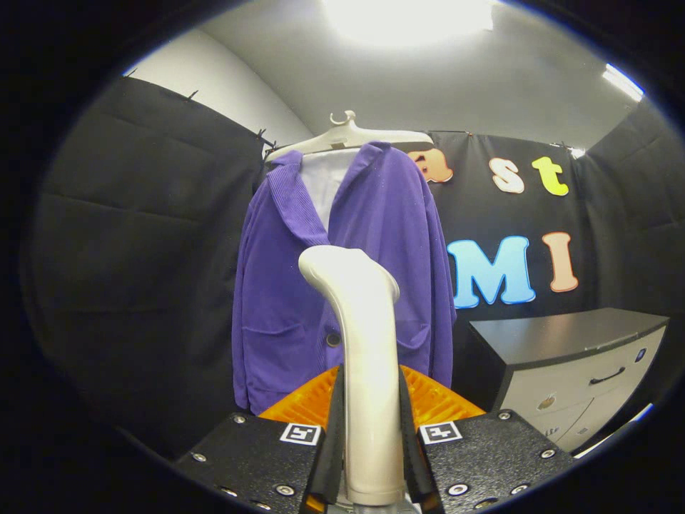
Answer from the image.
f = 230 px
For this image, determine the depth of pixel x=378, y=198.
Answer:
Approximately 35.3 cm.
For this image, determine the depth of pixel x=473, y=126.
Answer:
Approximately 220.4 cm.
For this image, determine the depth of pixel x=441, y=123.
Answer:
Approximately 234.4 cm.
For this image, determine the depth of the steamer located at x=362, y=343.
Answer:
Approximately 11.9 cm.
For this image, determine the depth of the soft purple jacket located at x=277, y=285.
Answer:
Approximately 37.0 cm.
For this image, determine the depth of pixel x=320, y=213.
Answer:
Approximately 39.8 cm.
